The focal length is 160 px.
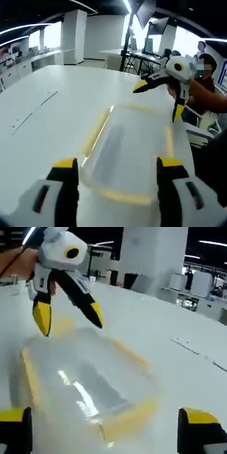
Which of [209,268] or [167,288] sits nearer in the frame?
[167,288]

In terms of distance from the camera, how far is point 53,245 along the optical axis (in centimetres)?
22.5

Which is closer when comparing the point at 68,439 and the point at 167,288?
the point at 68,439

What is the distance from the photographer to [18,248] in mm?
246

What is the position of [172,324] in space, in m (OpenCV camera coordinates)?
(0.263, -0.073, 0.680)

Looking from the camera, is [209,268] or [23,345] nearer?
[23,345]

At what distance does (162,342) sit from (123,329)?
141 mm

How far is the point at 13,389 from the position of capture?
0.233m

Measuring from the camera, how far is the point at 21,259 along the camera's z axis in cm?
23.9

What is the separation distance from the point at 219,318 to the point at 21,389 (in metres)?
2.490

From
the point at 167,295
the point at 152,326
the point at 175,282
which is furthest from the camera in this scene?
the point at 167,295

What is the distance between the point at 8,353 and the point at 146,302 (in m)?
0.920

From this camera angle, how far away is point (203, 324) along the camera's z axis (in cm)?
77.8

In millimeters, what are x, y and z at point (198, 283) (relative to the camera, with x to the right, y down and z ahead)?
(1357, -907, 2180)

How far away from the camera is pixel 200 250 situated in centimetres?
448.0

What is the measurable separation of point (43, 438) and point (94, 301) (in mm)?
243

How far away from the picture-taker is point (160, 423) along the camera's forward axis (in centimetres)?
21.2

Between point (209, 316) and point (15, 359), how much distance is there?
245.3 centimetres

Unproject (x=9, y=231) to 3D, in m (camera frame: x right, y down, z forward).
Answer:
(-3.702, -3.990, 3.899)

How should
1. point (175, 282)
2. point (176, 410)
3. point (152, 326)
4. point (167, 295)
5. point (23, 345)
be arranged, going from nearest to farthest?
point (176, 410)
point (23, 345)
point (152, 326)
point (175, 282)
point (167, 295)

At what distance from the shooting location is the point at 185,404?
0.252 m

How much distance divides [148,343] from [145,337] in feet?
0.159

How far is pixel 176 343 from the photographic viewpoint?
0.491 meters
